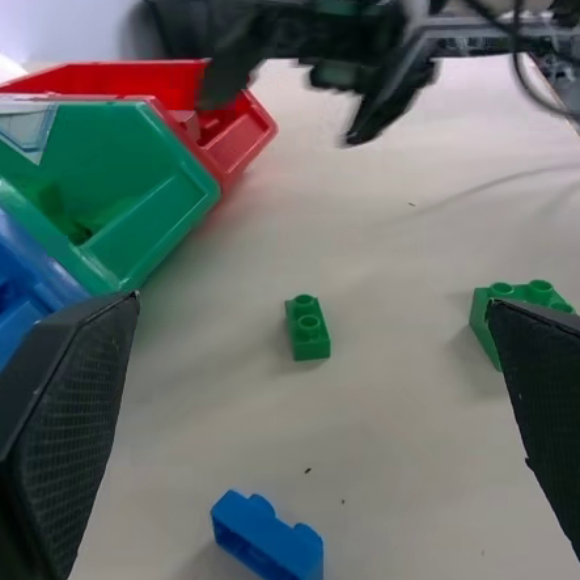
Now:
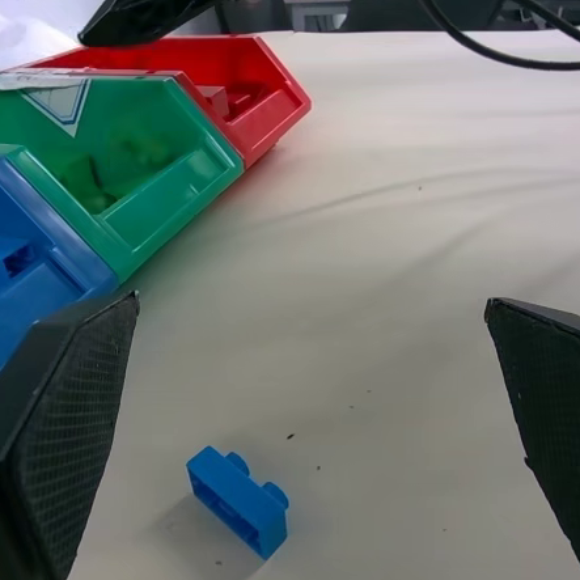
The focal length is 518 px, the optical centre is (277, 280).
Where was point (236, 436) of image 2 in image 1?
[250, 474]
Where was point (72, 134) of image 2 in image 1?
[36, 162]
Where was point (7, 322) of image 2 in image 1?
out of view
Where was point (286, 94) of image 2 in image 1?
[252, 118]
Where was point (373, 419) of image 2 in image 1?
[391, 445]
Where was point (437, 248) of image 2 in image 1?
[422, 266]
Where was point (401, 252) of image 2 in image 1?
[387, 271]
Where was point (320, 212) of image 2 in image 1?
[299, 235]
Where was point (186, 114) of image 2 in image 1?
[161, 139]
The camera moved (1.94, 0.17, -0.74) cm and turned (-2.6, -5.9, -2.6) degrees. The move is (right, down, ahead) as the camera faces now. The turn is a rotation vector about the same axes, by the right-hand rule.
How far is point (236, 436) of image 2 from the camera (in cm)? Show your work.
Same point in image 1: (250, 474)
Lens distortion: small
With the camera's turn undone = (250, 474) rotated by (2.6, 5.9, 2.6) degrees = (295, 447)
Disparity in x = 295 − 236 = 59 px
Pixels from centre = 295 − 277 = 18 px
Depth = (focal length × move right − pixels from centre × move ahead) ÷ disparity = (518 × 1.94 − 18 × (-0.74)) ÷ 59 = (1004.92 − (-13.32)) ÷ 59 = 1018.24 ÷ 59 = 17.3 cm
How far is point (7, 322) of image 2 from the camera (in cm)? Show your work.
Same point in image 1: out of view, so can't triangulate
Depth by eye ≈ 16.6 cm
